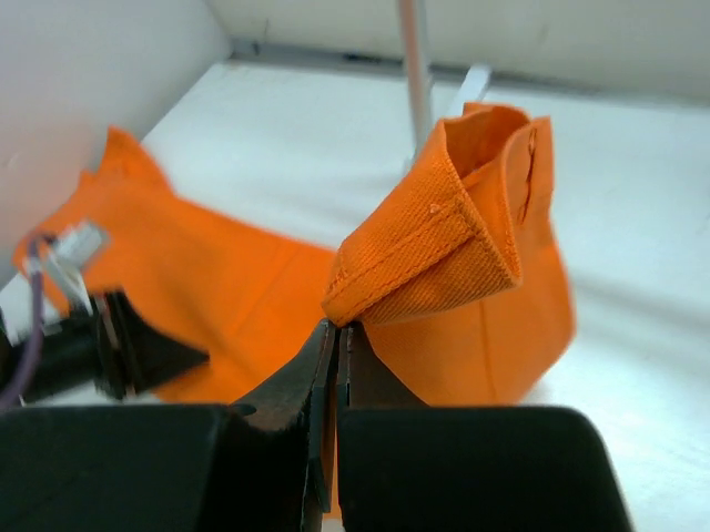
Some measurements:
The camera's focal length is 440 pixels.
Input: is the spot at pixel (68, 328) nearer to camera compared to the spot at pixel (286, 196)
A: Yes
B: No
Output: A
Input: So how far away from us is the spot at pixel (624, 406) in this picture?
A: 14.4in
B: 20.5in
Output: A
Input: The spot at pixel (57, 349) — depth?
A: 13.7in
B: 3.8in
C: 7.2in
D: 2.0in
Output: A
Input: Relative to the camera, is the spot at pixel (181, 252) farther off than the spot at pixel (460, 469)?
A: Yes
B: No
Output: A
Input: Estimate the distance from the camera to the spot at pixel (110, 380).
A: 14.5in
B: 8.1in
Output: A
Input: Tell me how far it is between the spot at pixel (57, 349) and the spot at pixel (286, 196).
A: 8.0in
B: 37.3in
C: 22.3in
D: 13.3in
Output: D
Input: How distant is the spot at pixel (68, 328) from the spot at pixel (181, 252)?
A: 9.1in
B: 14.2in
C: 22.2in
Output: A
